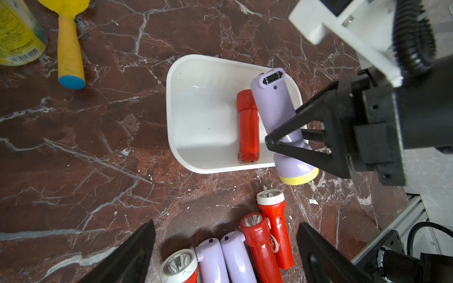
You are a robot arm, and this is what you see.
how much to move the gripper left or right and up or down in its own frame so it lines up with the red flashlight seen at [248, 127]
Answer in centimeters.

In the gripper frame, pointing the fingers straight at the red flashlight seen at [248, 127] calls for a shift of 4.2 centimeters to the right and 2.1 centimeters down.

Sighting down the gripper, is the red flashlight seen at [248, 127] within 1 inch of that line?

no

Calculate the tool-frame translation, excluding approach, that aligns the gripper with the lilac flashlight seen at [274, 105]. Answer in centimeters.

To center the lilac flashlight seen at [274, 105] on the tool axis, the gripper moves 5.1 centimeters to the right and 4.4 centimeters up.

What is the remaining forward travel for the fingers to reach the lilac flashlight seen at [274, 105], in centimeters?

Around 10.1 centimeters to go.

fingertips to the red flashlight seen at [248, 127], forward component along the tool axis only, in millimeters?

201 millimeters from the fingertips.

